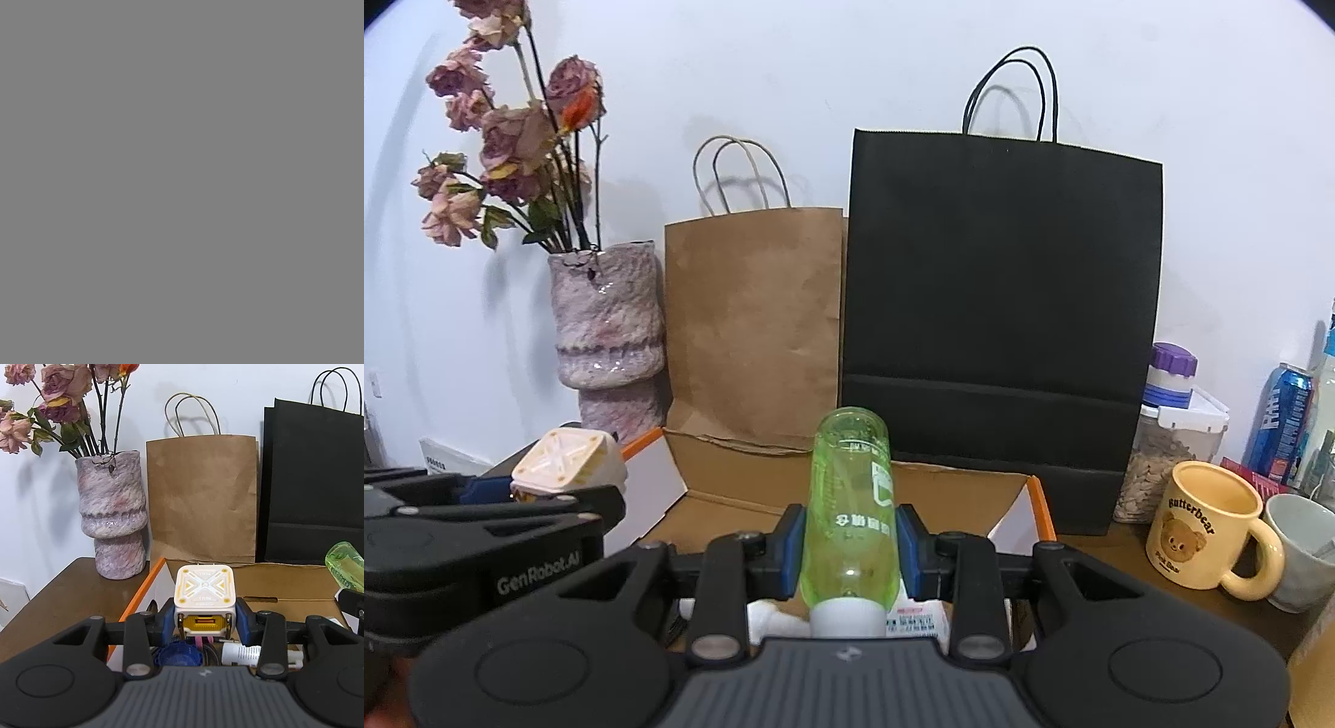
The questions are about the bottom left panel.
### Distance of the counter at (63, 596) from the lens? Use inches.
15.6 in

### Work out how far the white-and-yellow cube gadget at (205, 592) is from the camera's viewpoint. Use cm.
14.2 cm

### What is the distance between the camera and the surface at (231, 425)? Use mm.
399 mm

